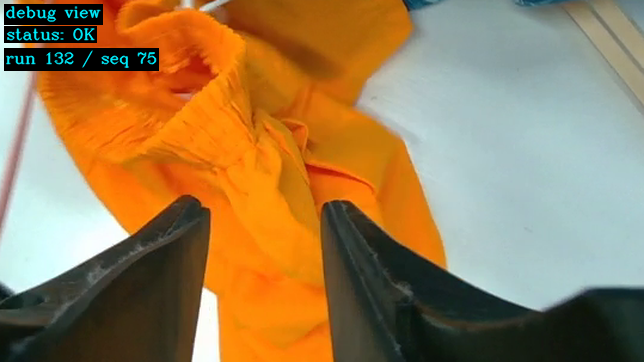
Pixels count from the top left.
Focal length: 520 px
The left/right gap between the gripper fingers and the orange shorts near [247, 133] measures 0.012 meters left.
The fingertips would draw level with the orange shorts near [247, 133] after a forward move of 0.119 meters.
